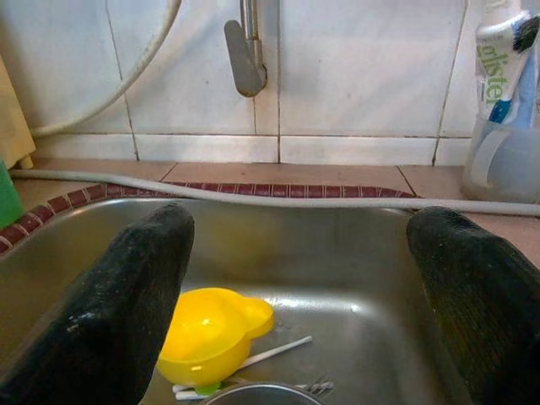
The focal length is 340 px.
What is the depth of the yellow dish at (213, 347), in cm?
33.7
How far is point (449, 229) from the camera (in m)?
0.084
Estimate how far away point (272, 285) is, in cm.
41.1
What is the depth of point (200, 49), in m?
0.386
